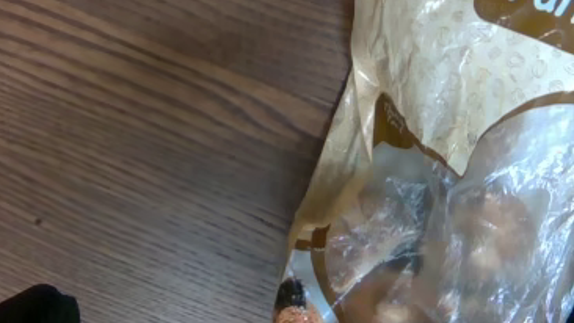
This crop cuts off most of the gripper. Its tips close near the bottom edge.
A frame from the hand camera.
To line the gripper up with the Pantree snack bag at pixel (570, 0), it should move 8 cm to the right and 4 cm up.
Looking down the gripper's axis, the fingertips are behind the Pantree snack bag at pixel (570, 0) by 9 cm.
